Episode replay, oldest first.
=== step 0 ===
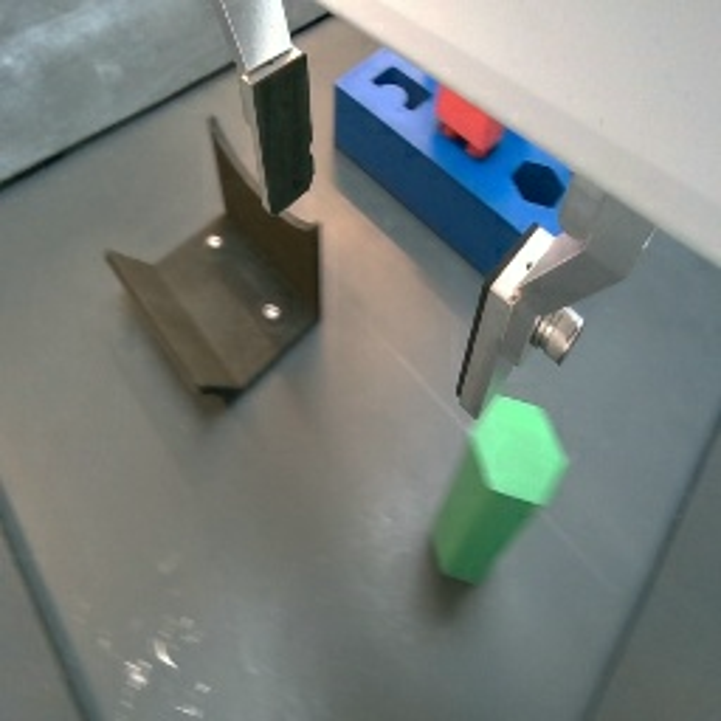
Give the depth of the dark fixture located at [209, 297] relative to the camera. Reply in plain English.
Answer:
Roughly 340 millimeters from the viewpoint.
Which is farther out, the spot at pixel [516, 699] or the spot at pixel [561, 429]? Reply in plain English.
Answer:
The spot at pixel [561, 429] is farther.
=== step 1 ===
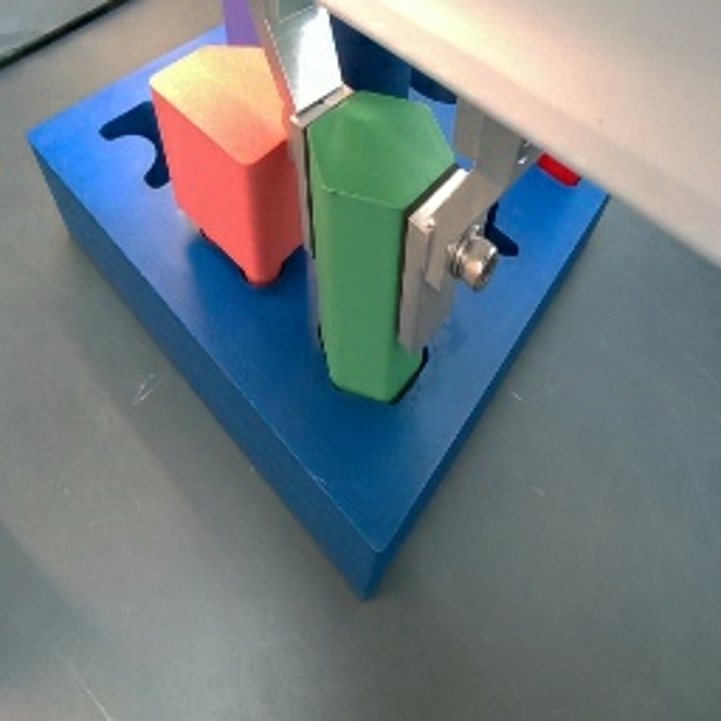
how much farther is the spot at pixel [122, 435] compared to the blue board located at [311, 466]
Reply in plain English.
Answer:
Depth difference is 53 millimeters.
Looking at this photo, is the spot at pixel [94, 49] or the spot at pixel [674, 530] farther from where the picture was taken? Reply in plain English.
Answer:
Farther: the spot at pixel [94, 49]
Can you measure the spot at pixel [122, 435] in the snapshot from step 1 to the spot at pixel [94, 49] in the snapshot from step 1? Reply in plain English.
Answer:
Approximately 267 millimeters.
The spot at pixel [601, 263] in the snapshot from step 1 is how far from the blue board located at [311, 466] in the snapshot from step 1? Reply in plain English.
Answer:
roughly 223 millimeters
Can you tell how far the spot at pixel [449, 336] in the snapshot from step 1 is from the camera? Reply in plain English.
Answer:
Looks like 181 millimeters.
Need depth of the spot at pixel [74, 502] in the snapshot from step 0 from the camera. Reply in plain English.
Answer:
275 millimeters or so.
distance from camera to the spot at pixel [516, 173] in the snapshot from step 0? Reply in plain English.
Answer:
Depth: 363 millimeters.
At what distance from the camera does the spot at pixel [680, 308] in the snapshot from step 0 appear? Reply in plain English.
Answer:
Somewhere near 365 millimeters.
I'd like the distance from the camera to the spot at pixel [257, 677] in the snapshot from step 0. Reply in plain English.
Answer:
Its depth is about 238 millimeters.
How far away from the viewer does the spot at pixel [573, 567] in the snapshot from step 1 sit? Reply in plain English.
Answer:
Looks like 190 millimeters.
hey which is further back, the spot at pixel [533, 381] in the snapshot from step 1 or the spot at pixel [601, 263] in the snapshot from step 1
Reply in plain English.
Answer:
The spot at pixel [601, 263] in the snapshot from step 1 sits farther back.
